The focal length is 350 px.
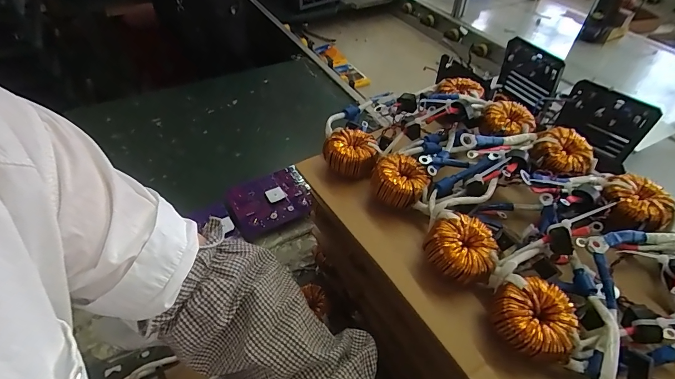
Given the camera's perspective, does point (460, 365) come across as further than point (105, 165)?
Yes

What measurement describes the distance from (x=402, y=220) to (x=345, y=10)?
4.349ft

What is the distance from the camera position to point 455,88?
49.6 cm

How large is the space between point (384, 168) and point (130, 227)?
0.238 metres

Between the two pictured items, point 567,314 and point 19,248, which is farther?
point 567,314

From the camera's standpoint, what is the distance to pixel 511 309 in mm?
275

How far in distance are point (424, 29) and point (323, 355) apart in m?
1.475

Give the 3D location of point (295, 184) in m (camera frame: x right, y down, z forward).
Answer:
(-0.081, -0.009, 0.679)

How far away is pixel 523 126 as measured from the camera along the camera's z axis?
0.437 m

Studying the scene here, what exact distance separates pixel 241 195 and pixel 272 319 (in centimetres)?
41.3

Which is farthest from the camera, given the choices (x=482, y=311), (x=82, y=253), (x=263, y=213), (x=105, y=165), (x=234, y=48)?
(x=234, y=48)

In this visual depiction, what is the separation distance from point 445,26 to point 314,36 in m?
0.520

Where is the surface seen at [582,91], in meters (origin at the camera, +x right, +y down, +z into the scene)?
(0.492, -0.197, 0.709)

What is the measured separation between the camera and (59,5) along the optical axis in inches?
72.13

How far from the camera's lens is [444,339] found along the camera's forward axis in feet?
0.976

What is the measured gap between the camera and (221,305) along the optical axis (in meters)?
0.286

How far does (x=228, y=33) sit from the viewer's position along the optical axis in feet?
3.820

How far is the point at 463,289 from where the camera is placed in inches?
12.90

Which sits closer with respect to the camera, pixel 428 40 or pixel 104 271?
pixel 104 271

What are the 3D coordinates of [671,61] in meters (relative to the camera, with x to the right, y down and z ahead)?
(1.150, -0.439, 1.214)

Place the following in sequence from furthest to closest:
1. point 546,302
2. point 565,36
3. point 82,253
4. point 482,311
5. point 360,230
point 565,36, point 360,230, point 482,311, point 546,302, point 82,253

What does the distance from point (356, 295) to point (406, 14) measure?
1.406 metres

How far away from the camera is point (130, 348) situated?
499 millimetres
